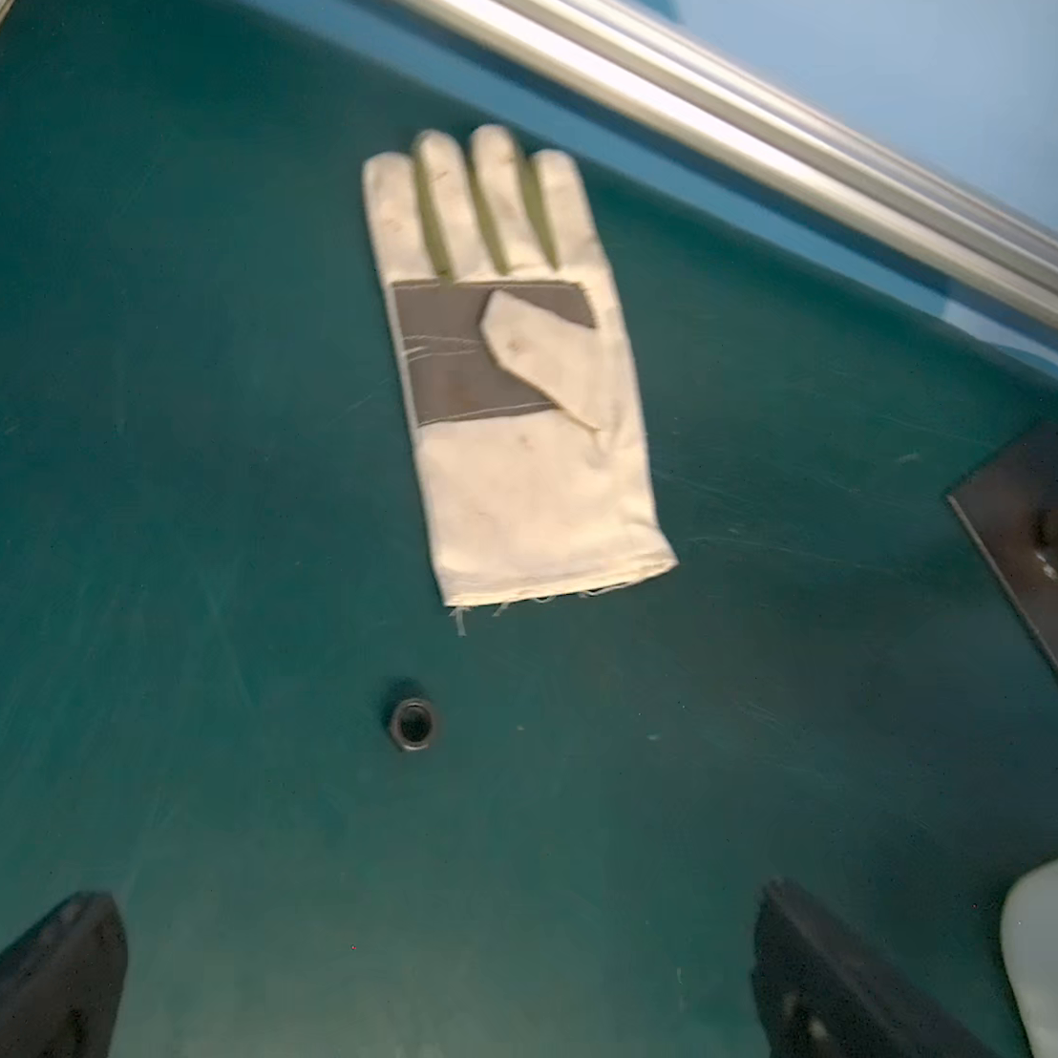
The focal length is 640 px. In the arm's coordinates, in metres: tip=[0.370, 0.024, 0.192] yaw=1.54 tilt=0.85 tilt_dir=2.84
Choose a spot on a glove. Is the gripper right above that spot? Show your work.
Glove: at (508, 327)
Going straight down, the gripper lands at: (307, 814)
Gap right in the picture ~ 0.087 m
Gap up in the picture ~ 0.217 m
Picture right, in the arm's axes = (cos(yaw), sin(yaw)) = (cos(1.54), sin(1.54)) = (0.031, 1.000)
Picture up, in the arm's axes = (-sin(yaw), cos(yaw)) = (-1.000, 0.031)
Move = gap right * picture right + gap up * picture up = 0.087 * (0.031, 1.000) + 0.217 * (-1.000, 0.031) = (-0.214, 0.094) m
Goal = tip + move = (0.370, 0.024) + (-0.214, 0.094) = (0.156, 0.118) m
Distance to move = sqrt((-0.214)**2 + 0.094**2) = 0.234 m
Lined up (within 0.02 m)? 0.234 >= 0.02, so no
